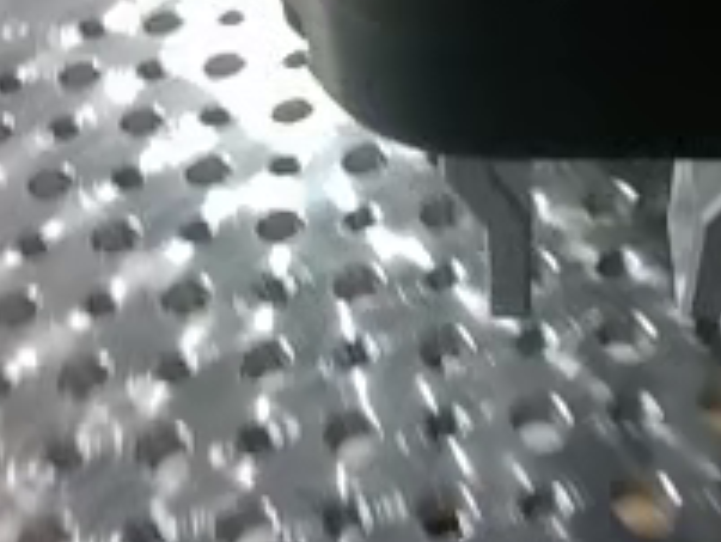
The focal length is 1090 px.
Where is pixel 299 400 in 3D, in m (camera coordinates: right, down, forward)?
(-0.009, 0.020, 0.171)

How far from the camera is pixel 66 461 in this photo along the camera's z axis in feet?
0.57

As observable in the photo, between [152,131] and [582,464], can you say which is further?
[152,131]

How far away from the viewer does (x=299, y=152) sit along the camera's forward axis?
202 millimetres

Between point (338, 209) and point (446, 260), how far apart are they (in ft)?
0.07

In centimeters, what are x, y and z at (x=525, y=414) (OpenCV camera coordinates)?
(2.5, 2.2, 16.2)

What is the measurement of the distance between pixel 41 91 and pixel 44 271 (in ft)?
0.15

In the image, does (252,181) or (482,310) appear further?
(252,181)

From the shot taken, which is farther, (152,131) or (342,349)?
(152,131)

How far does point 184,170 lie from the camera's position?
0.671 ft

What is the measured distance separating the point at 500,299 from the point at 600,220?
24 mm

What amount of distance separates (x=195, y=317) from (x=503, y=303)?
51mm

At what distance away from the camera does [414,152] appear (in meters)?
0.20

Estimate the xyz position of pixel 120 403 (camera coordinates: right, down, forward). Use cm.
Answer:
(-3.7, 2.1, 17.7)

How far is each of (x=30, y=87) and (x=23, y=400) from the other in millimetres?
72

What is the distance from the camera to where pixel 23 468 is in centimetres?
17.4

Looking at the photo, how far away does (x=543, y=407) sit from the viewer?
16.3 cm

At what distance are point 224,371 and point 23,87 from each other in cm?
8.2

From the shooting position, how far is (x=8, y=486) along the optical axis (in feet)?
0.56

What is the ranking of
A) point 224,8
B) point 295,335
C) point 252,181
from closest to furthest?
point 295,335 → point 252,181 → point 224,8

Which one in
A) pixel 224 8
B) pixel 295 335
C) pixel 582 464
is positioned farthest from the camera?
pixel 224 8

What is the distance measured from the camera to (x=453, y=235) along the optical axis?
18.4 cm

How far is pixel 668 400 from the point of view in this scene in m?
0.16
